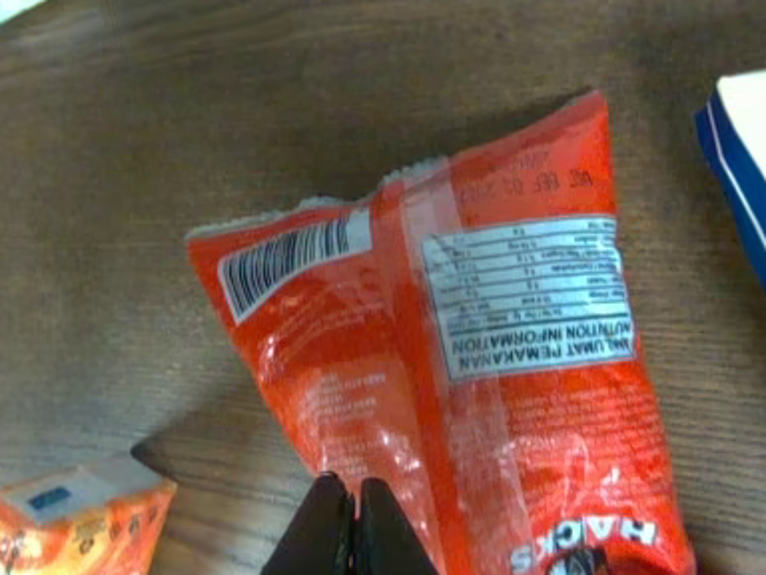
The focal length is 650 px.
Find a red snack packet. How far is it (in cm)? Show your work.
Location: (421, 304)
Edge pixels: (298, 447), (642, 366)
Size in the image = sqrt((642 - 298)^2 + (447 - 366)^2) = 353 px
Real size: about 7.4 cm
Depth = focal length * real size / size in the image = 650 * 7.4 / 353 = 13.6 cm
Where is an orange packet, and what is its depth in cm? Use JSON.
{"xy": [70, 524], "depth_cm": 17.5}
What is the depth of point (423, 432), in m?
0.127
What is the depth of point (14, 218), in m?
0.253
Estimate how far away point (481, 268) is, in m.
0.133
